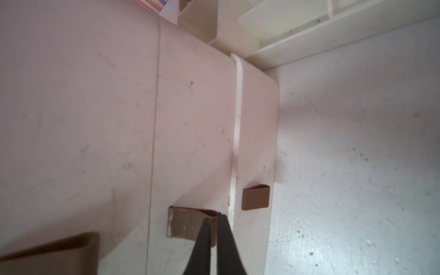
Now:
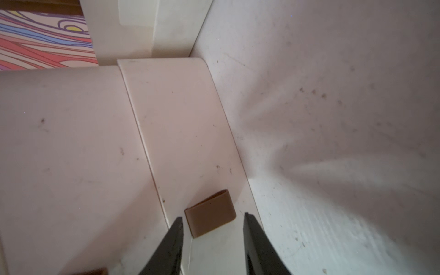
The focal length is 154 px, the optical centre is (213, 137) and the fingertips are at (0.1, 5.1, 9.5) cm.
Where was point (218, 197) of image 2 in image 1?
[264, 189]
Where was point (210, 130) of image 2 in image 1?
[268, 139]
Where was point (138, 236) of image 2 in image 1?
[214, 195]
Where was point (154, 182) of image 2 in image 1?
[232, 162]
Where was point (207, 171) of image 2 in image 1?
[259, 168]
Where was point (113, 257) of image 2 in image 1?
[200, 205]
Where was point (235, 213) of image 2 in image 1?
[268, 203]
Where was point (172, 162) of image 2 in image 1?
[246, 153]
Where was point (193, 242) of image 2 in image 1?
[241, 212]
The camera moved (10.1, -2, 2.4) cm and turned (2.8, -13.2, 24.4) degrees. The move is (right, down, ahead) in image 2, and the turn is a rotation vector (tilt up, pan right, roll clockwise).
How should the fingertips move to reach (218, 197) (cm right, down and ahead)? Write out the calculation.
Same point in image 1: (264, 189)
Lens distortion: small
With the camera's turn undone = (264, 189) rotated by (-2.8, 13.2, -24.4) degrees = (330, 167)
Disparity in x = 330 - 218 = 112 px
Pixels from centre = 330 - 213 = 117 px
Depth = (focal length * move right - pixels from centre * move ahead) / disparity = (154 * 10.1 - 117 * 2.4) / 112 = (1555.4 - 280.8) / 112 = 1274.6 / 112 = 11.4 cm
Right of the camera: about 0.4 cm
Down from the camera: about 4.1 cm
From the fingertips = (right, down, depth) - fingertips = (0.4, 4.1, 11.4) - (0.1, 5.1, 9.5) = (0.3, -1.0, 1.9) cm
Between the fingers? no
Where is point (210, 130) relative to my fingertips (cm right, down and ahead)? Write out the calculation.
Same point in image 1: (268, 139)
Lens distortion: small
With the camera's turn undone = (268, 139) rotated by (-2.8, 13.2, -24.4) degrees = (308, 113)
Disparity in x = 308 - 210 = 98 px
Pixels from centre = 308 - 213 = 95 px
Depth = (focal length * move right - pixels from centre * move ahead) / disparity = (154 * 10.1 - 95 * 2.4) / 98 = (1555.4 - 228) / 98 = 1327.4 / 98 = 13.5 cm
Right of the camera = (x - centre x) * depth / focal length = (210 - 213) * 13.5 / 154 = -0.3 cm
Down from the camera = (y - centre y) * depth / focal length = (130 - 137) * 13.5 / 154 = -0.6 cm
From the fingertips = (right, down, depth) - fingertips = (-0.3, -0.6, 13.5) - (0.1, 5.1, 9.5) = (-0.4, -5.7, 4.0) cm
Between the fingers? no
